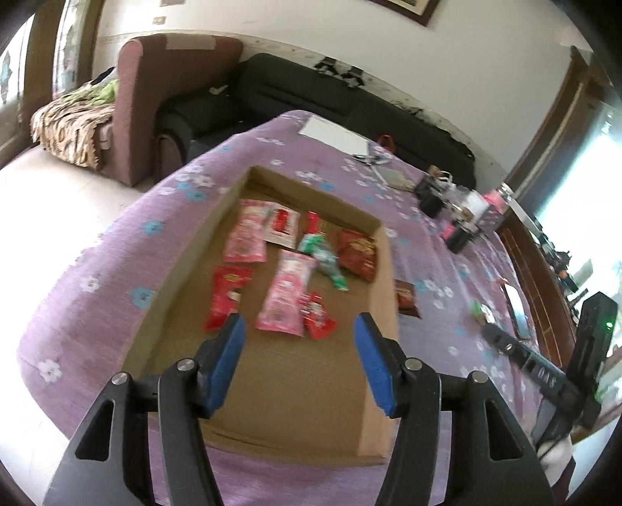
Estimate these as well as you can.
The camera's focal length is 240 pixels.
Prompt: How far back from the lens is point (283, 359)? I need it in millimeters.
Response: 193

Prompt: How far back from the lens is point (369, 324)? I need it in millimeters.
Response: 100

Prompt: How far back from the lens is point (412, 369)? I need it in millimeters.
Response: 70

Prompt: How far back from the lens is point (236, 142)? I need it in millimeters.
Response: 389

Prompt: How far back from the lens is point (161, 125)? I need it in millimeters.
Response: 1020

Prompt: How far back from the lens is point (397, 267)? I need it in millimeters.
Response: 336

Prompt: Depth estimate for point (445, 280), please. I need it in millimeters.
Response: 367

